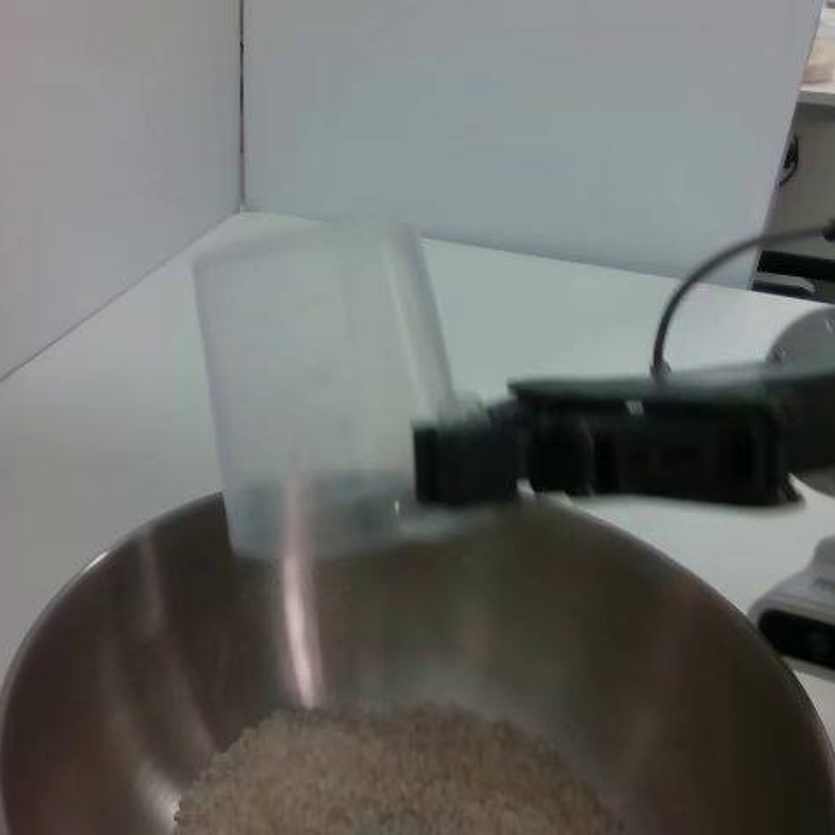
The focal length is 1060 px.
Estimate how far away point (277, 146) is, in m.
0.817
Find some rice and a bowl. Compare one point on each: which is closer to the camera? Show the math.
Rice: pixel (395, 773), depth ≈ 36.9 cm
Bowl: pixel (93, 646), depth ≈ 32.2 cm
Compare the depths: 32.2 < 36.9
Answer: bowl
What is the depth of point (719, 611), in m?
0.341
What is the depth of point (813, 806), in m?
0.281
